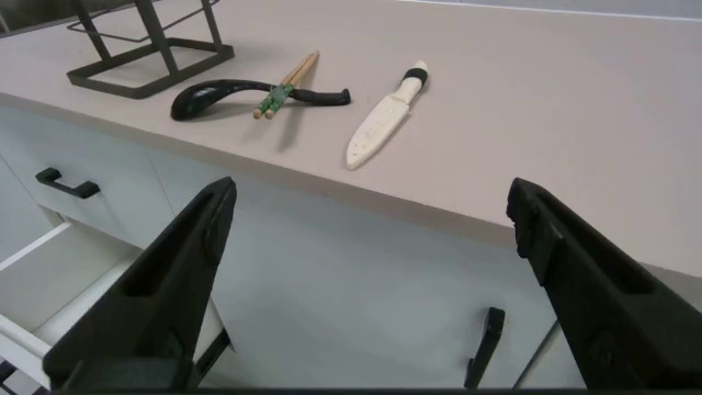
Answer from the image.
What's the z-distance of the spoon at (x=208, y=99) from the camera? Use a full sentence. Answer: The depth of the spoon at (x=208, y=99) is 320 millimeters.
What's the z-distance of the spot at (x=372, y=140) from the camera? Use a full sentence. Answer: The depth of the spot at (x=372, y=140) is 284 millimeters.
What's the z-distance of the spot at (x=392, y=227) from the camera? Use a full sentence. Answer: The depth of the spot at (x=392, y=227) is 277 millimeters.
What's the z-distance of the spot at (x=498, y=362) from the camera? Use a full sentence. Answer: The depth of the spot at (x=498, y=362) is 335 millimeters.
